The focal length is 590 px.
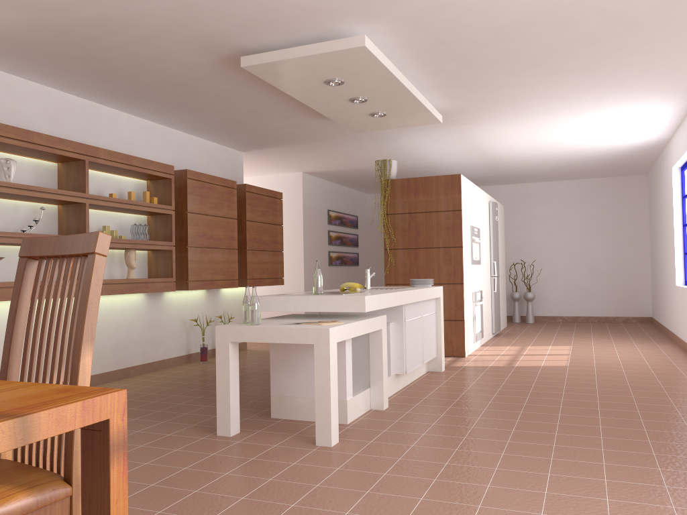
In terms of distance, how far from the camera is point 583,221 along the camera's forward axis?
1040cm

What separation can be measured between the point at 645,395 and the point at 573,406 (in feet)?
2.37

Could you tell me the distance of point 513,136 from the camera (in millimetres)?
6951

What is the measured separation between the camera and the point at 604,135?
6.97m

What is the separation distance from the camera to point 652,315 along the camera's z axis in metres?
9.93

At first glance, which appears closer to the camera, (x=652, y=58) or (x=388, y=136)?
(x=652, y=58)

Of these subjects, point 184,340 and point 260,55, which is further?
point 184,340

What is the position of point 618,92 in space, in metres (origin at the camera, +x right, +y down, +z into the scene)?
(2.43, -1.47, 5.27)

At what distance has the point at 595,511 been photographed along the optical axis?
2.31 m

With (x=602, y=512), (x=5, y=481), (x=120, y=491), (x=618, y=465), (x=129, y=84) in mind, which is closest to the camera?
(x=120, y=491)

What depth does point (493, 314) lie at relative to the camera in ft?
27.2

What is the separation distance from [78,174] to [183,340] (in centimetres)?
228

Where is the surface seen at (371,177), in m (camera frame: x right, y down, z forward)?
(0.46, -1.32, 9.76)

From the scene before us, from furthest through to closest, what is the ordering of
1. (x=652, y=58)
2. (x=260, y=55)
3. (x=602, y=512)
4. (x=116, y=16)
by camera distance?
(x=652, y=58) → (x=260, y=55) → (x=116, y=16) → (x=602, y=512)

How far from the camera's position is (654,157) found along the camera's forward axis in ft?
27.7

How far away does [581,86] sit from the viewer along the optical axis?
5096mm

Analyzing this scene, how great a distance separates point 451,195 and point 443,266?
0.78 meters

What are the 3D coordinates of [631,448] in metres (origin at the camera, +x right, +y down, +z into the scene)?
(1.50, 1.00, 3.10)

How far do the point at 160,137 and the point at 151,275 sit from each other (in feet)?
4.75

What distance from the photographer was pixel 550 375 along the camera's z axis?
525 centimetres

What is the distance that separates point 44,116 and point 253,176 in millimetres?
4727

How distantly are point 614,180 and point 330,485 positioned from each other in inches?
363

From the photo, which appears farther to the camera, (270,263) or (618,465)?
(270,263)
